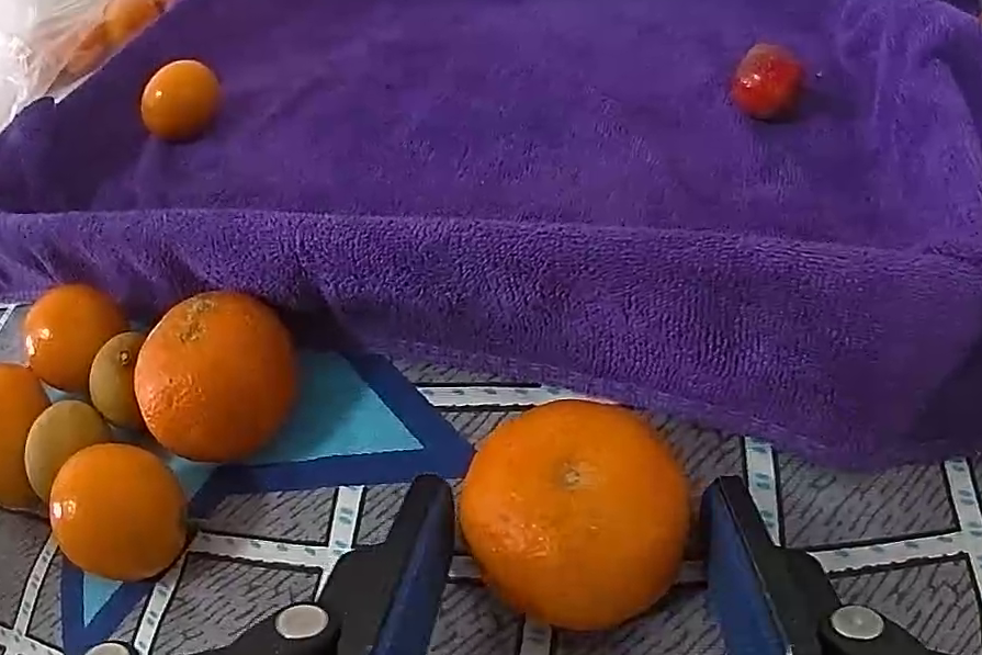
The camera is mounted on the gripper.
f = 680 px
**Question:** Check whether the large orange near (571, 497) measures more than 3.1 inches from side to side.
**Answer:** no

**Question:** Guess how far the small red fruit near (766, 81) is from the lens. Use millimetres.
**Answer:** approximately 185 millimetres

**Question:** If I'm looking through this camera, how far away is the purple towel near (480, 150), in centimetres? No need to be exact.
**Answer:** approximately 20 centimetres

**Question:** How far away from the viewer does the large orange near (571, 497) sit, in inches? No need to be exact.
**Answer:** approximately 4 inches

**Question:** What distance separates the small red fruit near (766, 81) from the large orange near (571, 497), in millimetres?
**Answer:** approximately 141 millimetres

